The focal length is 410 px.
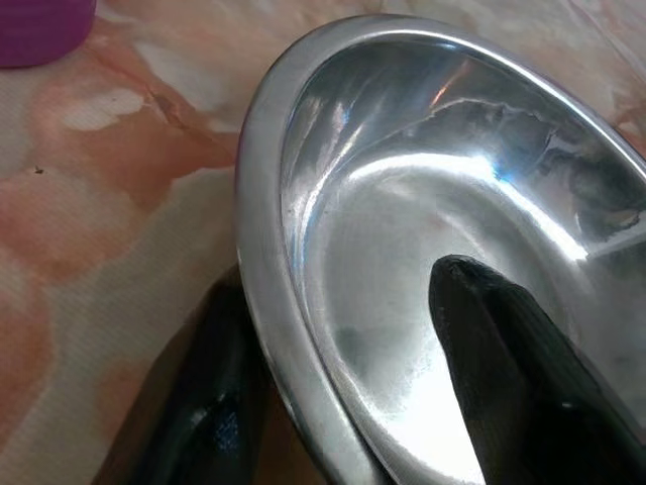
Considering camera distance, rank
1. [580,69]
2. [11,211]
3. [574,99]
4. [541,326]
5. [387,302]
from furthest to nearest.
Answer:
[580,69] → [574,99] → [387,302] → [11,211] → [541,326]

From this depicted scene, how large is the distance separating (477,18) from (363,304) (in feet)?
0.785

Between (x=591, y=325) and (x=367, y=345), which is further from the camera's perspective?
(x=591, y=325)

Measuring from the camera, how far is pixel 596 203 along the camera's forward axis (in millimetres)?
163

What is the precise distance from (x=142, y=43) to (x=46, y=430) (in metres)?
0.123

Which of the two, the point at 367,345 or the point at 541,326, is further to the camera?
the point at 367,345

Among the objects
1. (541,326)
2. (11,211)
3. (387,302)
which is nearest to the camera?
(541,326)

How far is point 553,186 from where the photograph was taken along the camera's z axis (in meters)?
0.167

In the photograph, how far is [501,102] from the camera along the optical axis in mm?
153

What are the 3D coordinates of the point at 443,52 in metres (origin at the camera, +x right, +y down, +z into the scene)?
(0.038, -0.061, 0.132)

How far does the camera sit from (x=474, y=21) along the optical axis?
0.267m

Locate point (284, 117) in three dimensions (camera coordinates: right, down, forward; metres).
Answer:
(-0.009, -0.027, 0.090)

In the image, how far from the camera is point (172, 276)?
11.1 centimetres

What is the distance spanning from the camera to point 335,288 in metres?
0.124

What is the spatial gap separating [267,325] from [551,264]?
147mm

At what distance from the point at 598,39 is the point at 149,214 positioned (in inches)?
16.64

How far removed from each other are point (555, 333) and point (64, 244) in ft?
0.367

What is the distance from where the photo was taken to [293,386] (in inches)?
2.46

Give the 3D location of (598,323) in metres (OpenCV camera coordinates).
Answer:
(0.107, 0.033, 0.162)

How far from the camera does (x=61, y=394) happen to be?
0.089m

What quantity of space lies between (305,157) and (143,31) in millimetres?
79

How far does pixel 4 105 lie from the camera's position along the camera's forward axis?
0.364ft

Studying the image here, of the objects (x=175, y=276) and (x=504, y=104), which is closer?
(x=175, y=276)
